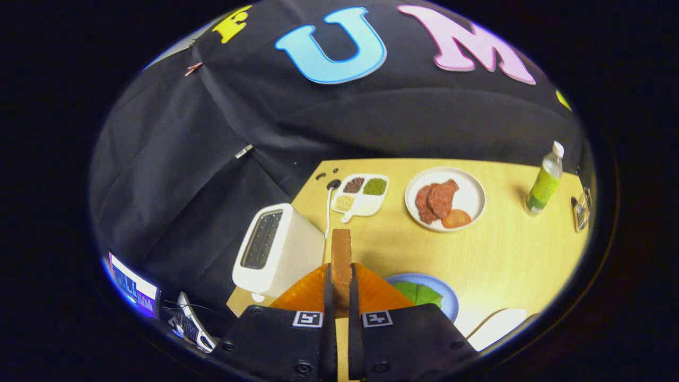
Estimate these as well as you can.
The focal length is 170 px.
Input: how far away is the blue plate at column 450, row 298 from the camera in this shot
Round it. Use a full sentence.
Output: The camera sees the blue plate at column 450, row 298 at a depth of 21 cm.
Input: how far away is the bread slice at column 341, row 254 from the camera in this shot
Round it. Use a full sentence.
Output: The camera sees the bread slice at column 341, row 254 at a depth of 13 cm.
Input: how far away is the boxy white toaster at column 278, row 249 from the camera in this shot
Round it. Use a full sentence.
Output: The camera sees the boxy white toaster at column 278, row 249 at a depth of 27 cm.
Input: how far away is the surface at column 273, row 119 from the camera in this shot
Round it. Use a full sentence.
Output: The camera sees the surface at column 273, row 119 at a depth of 67 cm.
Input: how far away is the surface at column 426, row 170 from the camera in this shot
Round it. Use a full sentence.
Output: The camera sees the surface at column 426, row 170 at a depth of 48 cm.
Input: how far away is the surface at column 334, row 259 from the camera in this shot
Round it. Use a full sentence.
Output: The camera sees the surface at column 334, row 259 at a depth of 12 cm.
